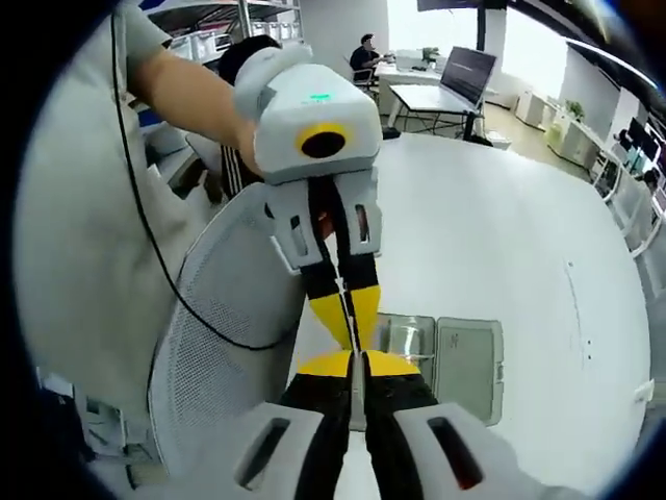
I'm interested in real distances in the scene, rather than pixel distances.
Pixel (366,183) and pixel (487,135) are 309.2 cm apart.
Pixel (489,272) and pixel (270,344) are 40.6 cm apart.
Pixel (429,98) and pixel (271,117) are 90.2 cm apart.
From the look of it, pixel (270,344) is 31.5 cm from the camera.
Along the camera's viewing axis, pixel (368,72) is 309.3 cm out.
